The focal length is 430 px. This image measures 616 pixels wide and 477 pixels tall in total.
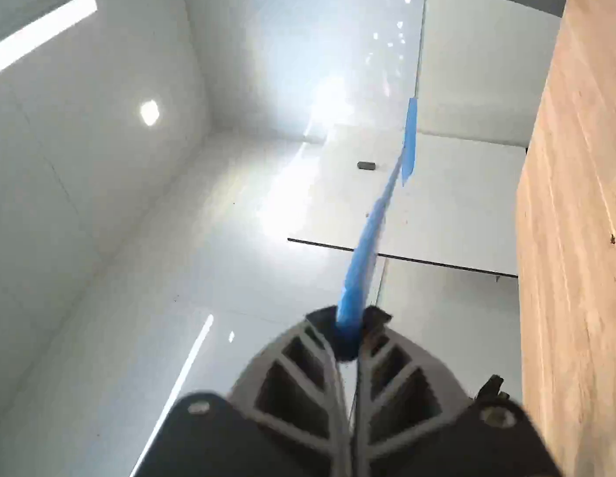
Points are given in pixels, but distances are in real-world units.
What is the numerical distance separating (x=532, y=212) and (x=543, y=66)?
7.088 feet

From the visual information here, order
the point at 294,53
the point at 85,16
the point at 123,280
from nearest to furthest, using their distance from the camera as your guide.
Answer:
the point at 85,16
the point at 123,280
the point at 294,53

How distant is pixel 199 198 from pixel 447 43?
216.2 centimetres

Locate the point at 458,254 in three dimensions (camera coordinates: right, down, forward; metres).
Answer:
(0.862, 0.099, 2.385)

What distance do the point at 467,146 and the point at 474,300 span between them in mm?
1214

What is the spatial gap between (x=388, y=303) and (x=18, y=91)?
229.2cm

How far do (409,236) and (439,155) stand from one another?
83.3 centimetres

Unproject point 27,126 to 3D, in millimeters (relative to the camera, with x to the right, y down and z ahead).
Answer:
(-1458, -564, 2107)

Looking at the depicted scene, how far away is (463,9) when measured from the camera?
8.337ft

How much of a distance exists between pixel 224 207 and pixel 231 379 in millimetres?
1365

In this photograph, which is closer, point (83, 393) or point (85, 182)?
point (83, 393)

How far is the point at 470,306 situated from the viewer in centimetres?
244.7

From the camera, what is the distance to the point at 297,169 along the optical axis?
3.425 m

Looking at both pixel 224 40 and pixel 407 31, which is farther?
pixel 224 40

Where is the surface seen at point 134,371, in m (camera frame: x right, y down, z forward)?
(-0.978, 0.748, 2.408)

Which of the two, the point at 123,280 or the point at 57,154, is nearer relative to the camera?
the point at 57,154

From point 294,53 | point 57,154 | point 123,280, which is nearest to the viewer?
point 57,154

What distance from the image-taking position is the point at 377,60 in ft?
9.794

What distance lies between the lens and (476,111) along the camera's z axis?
301.2cm

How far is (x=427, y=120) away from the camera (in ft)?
10.510

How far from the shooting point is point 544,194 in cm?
96.8

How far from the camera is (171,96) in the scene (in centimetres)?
324.2

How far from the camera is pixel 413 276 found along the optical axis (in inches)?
103.80
